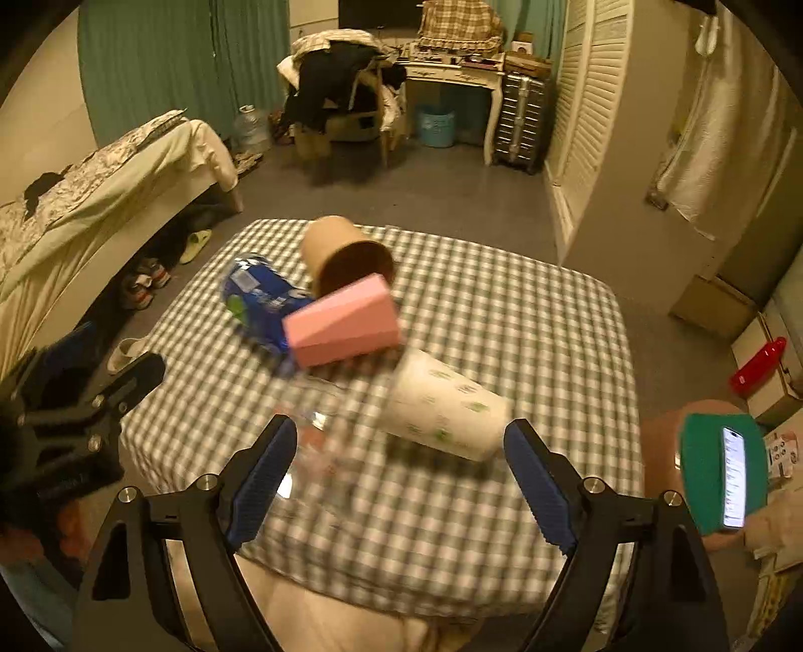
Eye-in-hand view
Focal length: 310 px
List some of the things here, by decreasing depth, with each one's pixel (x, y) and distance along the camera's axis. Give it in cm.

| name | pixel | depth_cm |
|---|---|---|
| clear plastic bottle | [252, 135] | 194.0 |
| blue trash bin | [436, 126] | 189.5 |
| black suitcase | [519, 139] | 163.5 |
| brown paper cup | [336, 254] | 28.3 |
| blue plastic package | [256, 295] | 25.9 |
| pink box | [360, 317] | 25.5 |
| white paper roll | [429, 403] | 19.9 |

